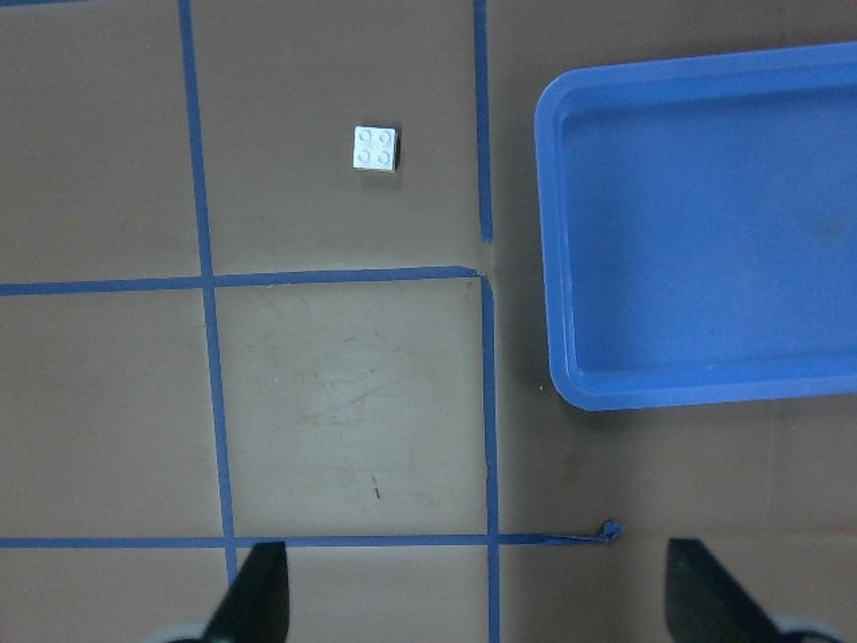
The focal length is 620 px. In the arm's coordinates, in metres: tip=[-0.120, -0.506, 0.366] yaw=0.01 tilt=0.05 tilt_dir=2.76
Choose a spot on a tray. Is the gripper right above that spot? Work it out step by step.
Tray: at (698, 177)
Going straight down, the gripper lands at: (470, 349)
Offset right in the image ~ 0.185 m
Offset up in the image ~ 0.138 m
Image right, in the arm's axes = (cos(yaw), sin(yaw)) = (cos(0.01), sin(0.01)) = (1.000, 0.010)
Image up, in the arm's axes = (-sin(yaw), cos(yaw)) = (-0.010, 1.000)
Move = offset right * image right + offset up * image up = 0.185 * (1.000, 0.010) + 0.138 * (-0.010, 1.000) = (0.184, 0.140) m
Goal = tip + move = (-0.120, -0.506) + (0.184, 0.140) = (0.064, -0.366) m
Distance to move = sqrt(0.184**2 + 0.140**2) = 0.231 m
Lined up (within 0.02 m)? 0.231 >= 0.02, so no
